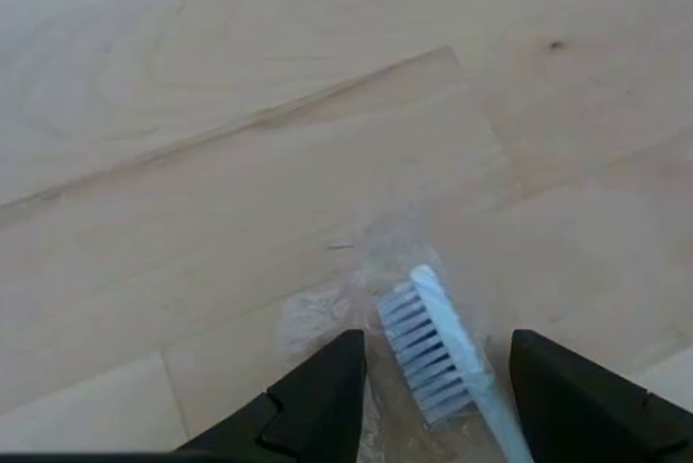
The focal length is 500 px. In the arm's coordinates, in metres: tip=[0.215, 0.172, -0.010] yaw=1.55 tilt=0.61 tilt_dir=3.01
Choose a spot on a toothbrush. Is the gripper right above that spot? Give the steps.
Toothbrush: at (450, 380)
Where the gripper would land: (433, 347)
Error right in the picture ≈ 0.003 m
Error up in the picture ≈ -0.007 m
Picture right, in the arm's axes = (cos(yaw), sin(yaw)) = (cos(1.55), sin(1.55)) = (0.021, 1.000)
Picture up, in the arm's axes = (-sin(yaw), cos(yaw)) = (-1.000, 0.021)
Move = error right * picture right + error up * picture up = 0.003 * (0.021, 1.000) + (-0.007) * (-1.000, 0.021) = (0.007, 0.003) m
Goal = tip + move = (0.215, 0.172) + (0.007, 0.003) = (0.222, 0.175) m
Length of the move = sqrt(0.007^2 + 0.003^2) = 0.008 m
Lined up (within 0.02 m)? 0.008 < 0.02, so yes
